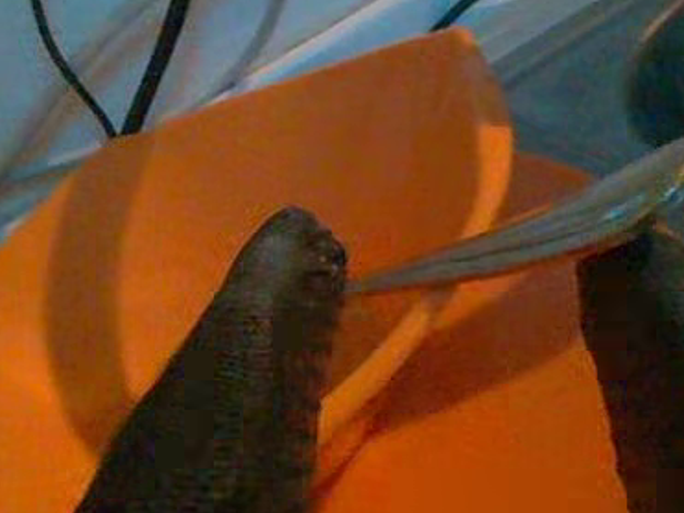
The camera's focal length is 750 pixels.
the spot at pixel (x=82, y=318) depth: 0.25 m
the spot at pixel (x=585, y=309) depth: 0.10 m
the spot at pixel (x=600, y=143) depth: 0.26 m
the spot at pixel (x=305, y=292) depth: 0.09 m
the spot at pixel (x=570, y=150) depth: 0.27 m
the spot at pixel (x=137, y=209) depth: 0.27 m
